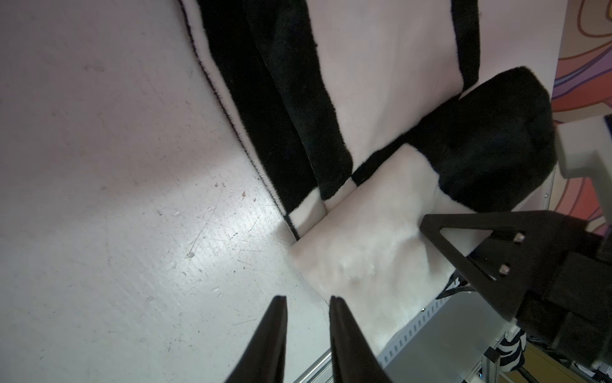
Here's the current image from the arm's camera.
Can you see whether pixel (x=438, y=48) or pixel (x=361, y=336) is farther from the camera? Pixel (x=438, y=48).
What distance separates pixel (x=115, y=17) from the camera? (Unit: cm) 10.6cm.
What's the depth of pixel (x=398, y=76) in this frame? (Unit: cm) 18.5cm.
what depth is pixel (x=344, y=297) at
(Unit: cm) 19.1cm.
Estimate how far from the lens pixel (x=472, y=175) is. (Unit: cm) 20.0cm.
Tell me the distance from the viewpoint to pixel (x=244, y=262). (Unit: cm) 17.6cm.
